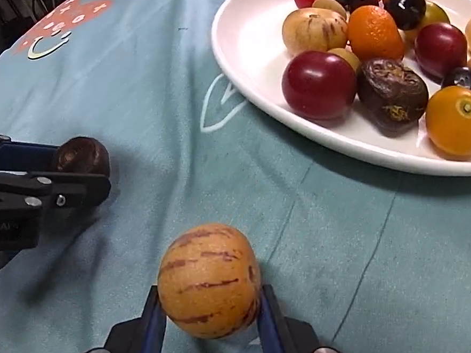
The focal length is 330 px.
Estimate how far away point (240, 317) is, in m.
0.099
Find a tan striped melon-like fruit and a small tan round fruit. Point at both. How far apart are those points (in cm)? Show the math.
Tan striped melon-like fruit: at (210, 281), depth ≈ 9.7 cm
Small tan round fruit: at (308, 29), depth ≈ 17.4 cm
Gap in the image plane ≈ 14.7 cm
Depth gap = 17.4 - 9.7 = 7.7 cm
Straight-line distance = sqrt(gap in the image plane^2 + depth gap^2) = sqrt(14.7^2 + 7.7^2) = 16.6 cm
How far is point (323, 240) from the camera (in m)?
0.144
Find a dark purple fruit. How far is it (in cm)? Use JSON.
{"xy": [405, 5], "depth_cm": 15.4}
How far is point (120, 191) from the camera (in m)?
0.189
